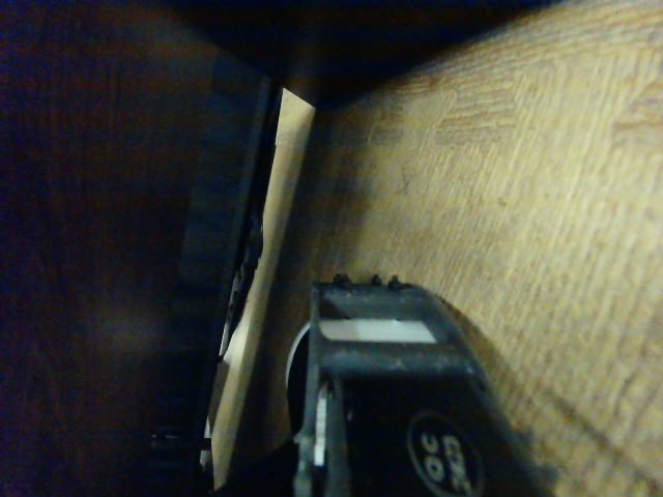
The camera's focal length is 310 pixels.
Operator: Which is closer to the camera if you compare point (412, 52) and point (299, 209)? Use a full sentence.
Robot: Of point (412, 52) and point (299, 209), the shallower in depth is point (412, 52).
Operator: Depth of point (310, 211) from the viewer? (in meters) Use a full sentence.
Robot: Point (310, 211) has a depth from the camera of 0.218 m.
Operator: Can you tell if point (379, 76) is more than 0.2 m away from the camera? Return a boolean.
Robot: false
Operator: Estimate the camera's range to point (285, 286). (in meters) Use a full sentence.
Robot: In this image, the depth of point (285, 286) is roughly 0.249 m.
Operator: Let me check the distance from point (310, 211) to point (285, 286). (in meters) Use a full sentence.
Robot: In the real scene, point (310, 211) and point (285, 286) are separated by 0.071 m, point to point.
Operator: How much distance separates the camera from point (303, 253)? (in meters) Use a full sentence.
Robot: The distance from the camera to point (303, 253) is 0.218 m.
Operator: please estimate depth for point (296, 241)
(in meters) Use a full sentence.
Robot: Along the camera's viewing axis, point (296, 241) is 0.239 m out.
